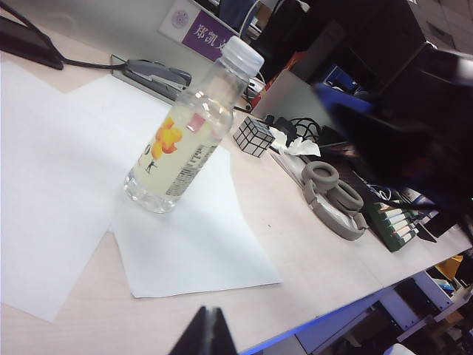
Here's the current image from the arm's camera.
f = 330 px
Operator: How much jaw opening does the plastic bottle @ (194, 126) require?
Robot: Maybe 0.057 m.
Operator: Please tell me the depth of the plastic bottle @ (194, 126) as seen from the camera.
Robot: It's about 0.319 m away.
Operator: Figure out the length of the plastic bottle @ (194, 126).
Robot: I'd say 0.202 m.
